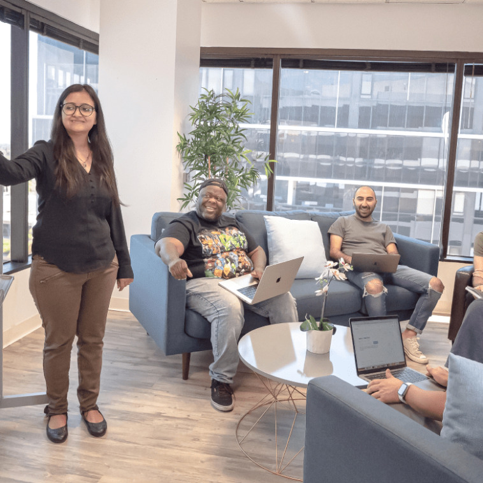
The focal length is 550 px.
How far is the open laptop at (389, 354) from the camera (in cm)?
213.7
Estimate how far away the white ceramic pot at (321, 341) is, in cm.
248.8
